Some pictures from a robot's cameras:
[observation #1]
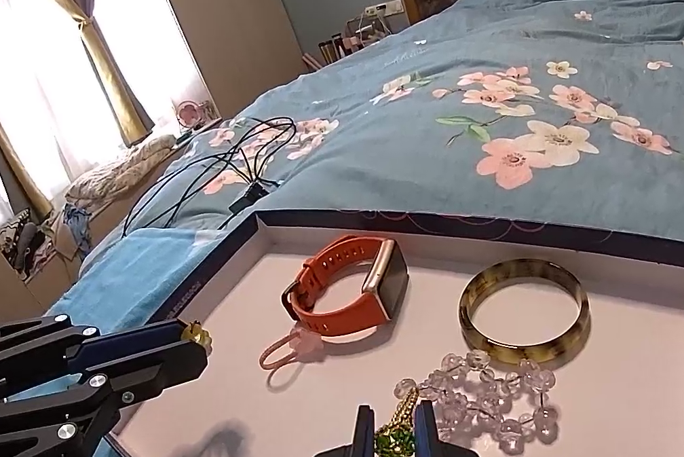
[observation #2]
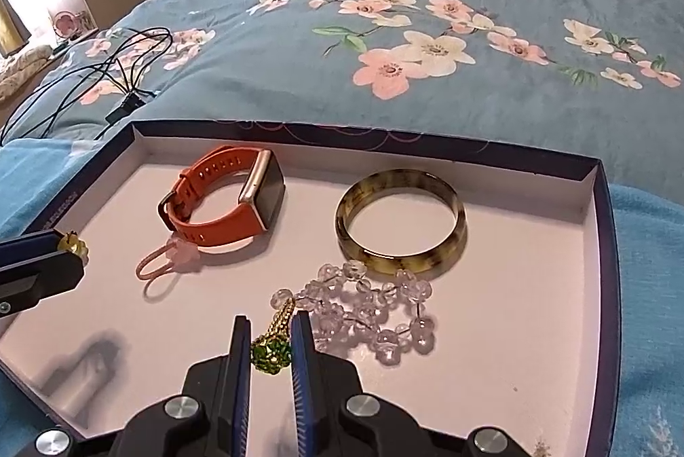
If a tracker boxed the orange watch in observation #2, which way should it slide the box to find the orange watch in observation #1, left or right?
right

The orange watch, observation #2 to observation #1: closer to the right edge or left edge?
right edge

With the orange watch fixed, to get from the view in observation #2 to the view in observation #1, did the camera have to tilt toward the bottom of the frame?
no

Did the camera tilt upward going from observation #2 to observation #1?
yes

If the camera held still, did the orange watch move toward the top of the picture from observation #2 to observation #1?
no

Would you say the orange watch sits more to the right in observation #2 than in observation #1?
no

